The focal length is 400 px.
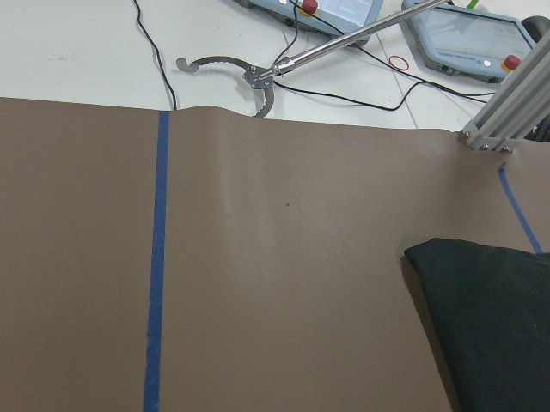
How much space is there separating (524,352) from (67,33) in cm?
72.1

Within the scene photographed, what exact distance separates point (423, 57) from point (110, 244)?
711 millimetres

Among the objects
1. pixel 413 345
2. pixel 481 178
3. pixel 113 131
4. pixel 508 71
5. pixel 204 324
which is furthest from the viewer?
pixel 508 71

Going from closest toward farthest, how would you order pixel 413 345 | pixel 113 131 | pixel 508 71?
1. pixel 413 345
2. pixel 113 131
3. pixel 508 71

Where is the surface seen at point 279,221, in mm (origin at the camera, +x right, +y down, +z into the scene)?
(4, 12, 380)

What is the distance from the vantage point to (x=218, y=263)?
34.2cm

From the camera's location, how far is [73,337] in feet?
0.934

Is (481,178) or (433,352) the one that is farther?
(481,178)

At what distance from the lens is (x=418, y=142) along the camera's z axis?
488mm

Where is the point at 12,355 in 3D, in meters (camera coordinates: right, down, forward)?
(-0.179, 0.100, 0.270)

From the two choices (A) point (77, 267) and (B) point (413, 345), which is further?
(B) point (413, 345)

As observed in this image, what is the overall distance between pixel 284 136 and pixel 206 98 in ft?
0.704

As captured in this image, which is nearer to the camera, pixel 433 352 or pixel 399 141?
pixel 433 352

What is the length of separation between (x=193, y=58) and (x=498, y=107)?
1.477 feet

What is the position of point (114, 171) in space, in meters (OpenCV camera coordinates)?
(-0.148, -0.034, 0.369)

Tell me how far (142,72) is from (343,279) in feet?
1.474

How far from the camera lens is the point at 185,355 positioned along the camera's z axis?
0.968 ft

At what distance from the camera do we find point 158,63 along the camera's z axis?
624mm

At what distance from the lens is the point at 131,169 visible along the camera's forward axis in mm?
374

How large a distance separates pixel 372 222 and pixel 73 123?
12.24 inches

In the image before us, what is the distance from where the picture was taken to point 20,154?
1.171 ft

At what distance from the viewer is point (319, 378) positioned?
0.307m

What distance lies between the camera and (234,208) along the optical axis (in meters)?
0.377
